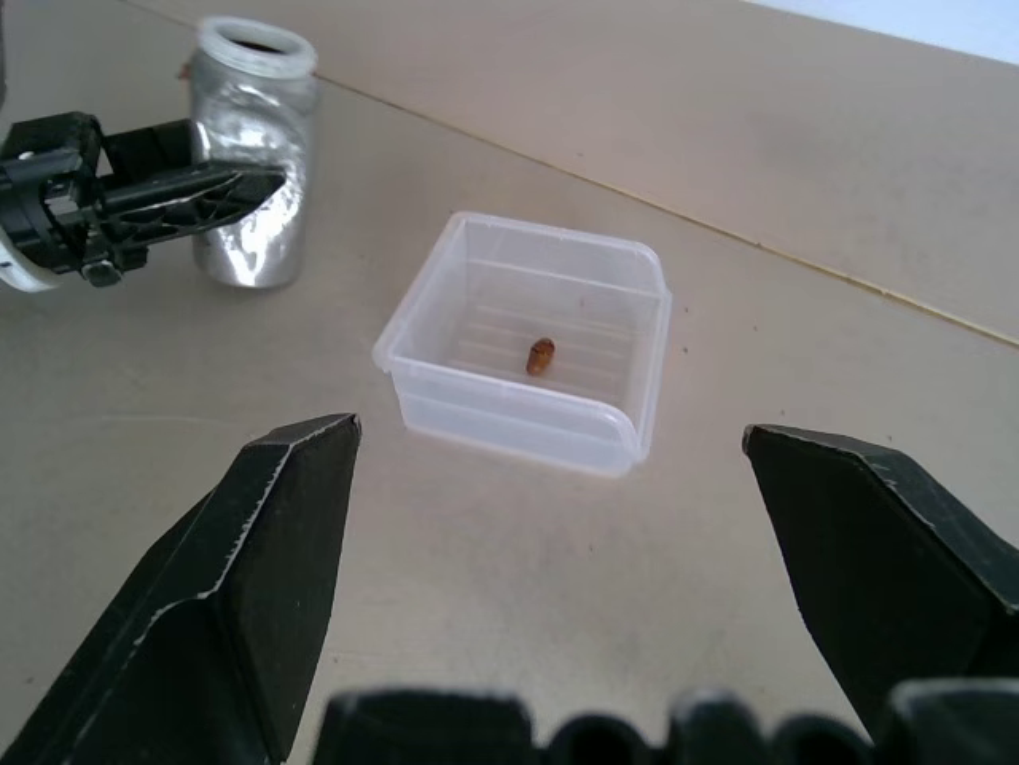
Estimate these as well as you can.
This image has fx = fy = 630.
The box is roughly 115 millimetres across.
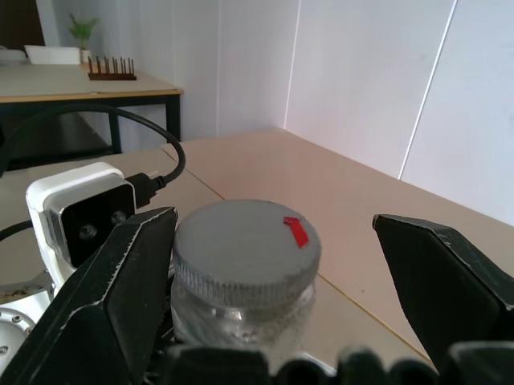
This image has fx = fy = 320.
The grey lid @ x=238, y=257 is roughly 43 millimetres across.
